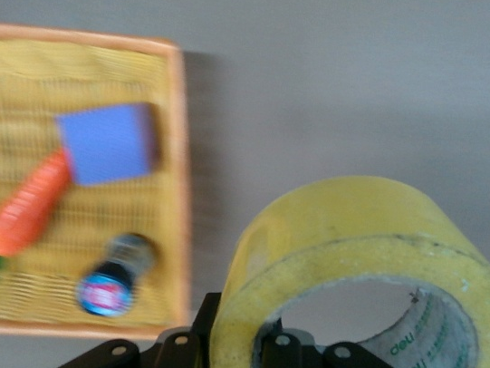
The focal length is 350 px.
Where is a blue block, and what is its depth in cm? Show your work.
Position in the image: (106, 143)
Edge pixels: (67, 152), (154, 135)
Size in the image = √((154 - 67)² + (152 - 135)²) = 89 px
Physical size ≈ 7.2 cm
Depth = focal length · physical size / size in the image = 350 · 7.2 / 89 = 28.3 cm
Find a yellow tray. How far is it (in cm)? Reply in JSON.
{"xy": [24, 64], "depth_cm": 31.0}
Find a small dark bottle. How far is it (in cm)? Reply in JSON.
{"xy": [115, 277], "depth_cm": 30.7}
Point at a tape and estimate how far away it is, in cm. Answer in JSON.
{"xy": [369, 237], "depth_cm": 10.2}
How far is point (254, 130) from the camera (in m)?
0.362
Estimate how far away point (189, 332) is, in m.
0.123
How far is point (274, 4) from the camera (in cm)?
32.9
